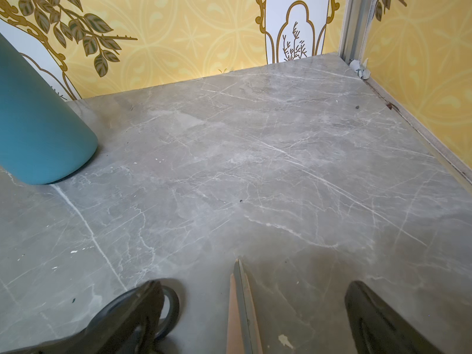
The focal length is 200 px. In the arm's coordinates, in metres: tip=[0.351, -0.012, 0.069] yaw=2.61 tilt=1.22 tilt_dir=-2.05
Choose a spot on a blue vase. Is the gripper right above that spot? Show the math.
Blue vase: pixel (18, 122)
Spot straight below the gripper: (260, 319)
Error right in the picture ≈ -0.248 m
Error up in the picture ≈ 0.156 m
Picture right, in the arm's axes = (cos(yaw), sin(yaw)) = (cos(2.61), sin(2.61)) = (-0.862, 0.507)
Picture up, in the arm's axes = (-sin(yaw), cos(yaw)) = (-0.507, -0.862)
Move = error right × picture right + error up × picture up = -0.248 × (-0.862, 0.507) + 0.156 × (-0.507, -0.862) = (0.135, -0.260) m
Goal = tip + move = (0.351, -0.012) + (0.135, -0.260) = (0.486, -0.272) m
Distance to move = √(0.135² + (-0.260)²) = 0.293 m
Lined up (within 0.02 m)? 0.293 ≥ 0.02, so no
